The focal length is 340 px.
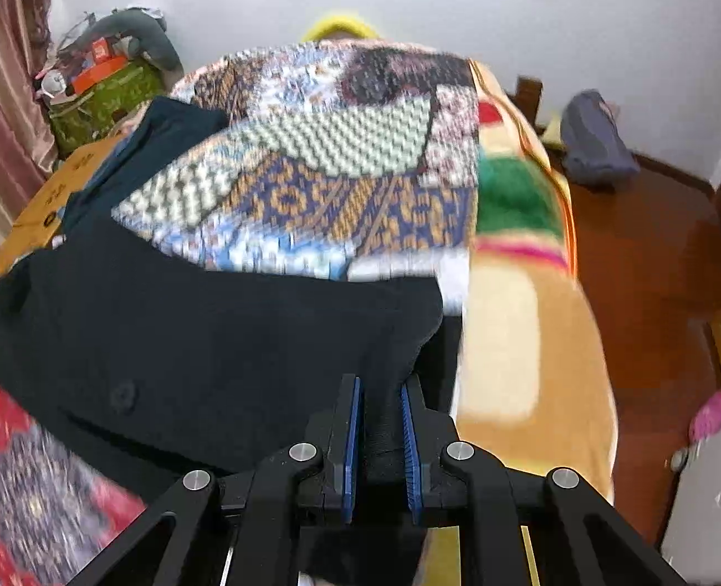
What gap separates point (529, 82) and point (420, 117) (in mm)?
497

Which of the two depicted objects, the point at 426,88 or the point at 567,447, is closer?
the point at 567,447

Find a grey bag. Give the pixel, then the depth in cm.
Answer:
[596, 147], 101.9 cm

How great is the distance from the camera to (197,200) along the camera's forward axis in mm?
358

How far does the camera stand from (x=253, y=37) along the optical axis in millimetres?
1207

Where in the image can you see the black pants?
(192, 335)

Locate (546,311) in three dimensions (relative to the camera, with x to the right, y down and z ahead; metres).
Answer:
(0.130, 0.012, 0.214)

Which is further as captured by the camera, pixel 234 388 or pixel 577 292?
pixel 577 292

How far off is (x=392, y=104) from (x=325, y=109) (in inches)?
4.83

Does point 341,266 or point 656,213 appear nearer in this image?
point 341,266

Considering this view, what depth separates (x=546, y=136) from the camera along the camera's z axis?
1.243 m

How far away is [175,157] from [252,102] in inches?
8.49

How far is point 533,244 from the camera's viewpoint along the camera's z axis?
283mm

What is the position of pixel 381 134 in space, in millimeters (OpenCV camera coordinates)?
(28, -229, 460)

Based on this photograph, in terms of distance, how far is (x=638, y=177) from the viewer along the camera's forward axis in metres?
1.176

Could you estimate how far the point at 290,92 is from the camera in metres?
0.599

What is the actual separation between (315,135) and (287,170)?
100 mm

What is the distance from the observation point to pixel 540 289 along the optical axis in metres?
0.224

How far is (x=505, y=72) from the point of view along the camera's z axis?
46.09 inches
